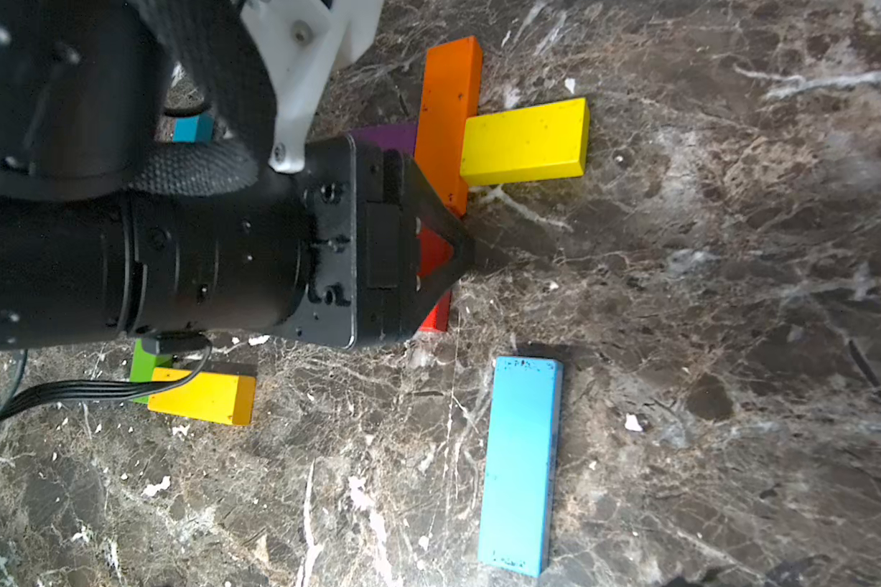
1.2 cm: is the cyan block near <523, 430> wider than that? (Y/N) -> Y
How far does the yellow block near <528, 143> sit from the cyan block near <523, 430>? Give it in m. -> 0.127 m
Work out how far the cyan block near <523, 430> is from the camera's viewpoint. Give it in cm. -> 21.4 cm
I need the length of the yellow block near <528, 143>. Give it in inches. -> 2.4 in
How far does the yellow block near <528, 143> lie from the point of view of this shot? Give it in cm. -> 23.3 cm
